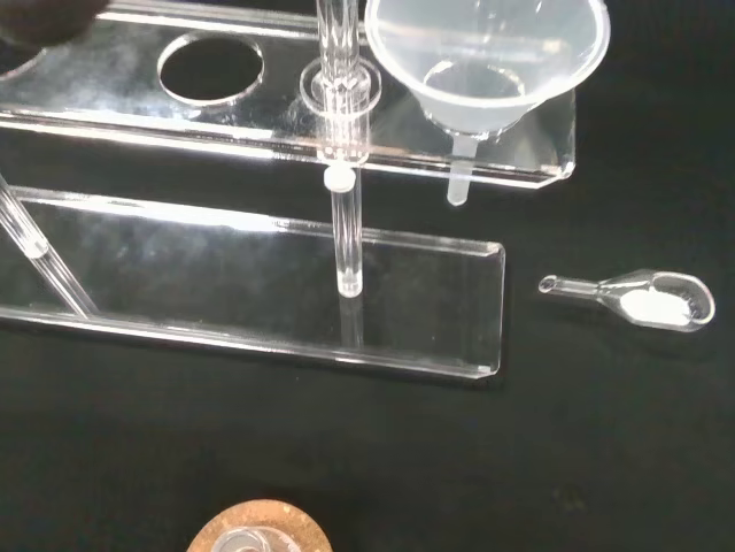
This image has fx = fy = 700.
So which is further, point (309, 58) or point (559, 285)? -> point (559, 285)
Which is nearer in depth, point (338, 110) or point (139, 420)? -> point (338, 110)
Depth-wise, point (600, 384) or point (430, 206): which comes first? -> point (600, 384)
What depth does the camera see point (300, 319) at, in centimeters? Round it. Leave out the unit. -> 45
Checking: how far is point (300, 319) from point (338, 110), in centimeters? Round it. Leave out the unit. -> 18
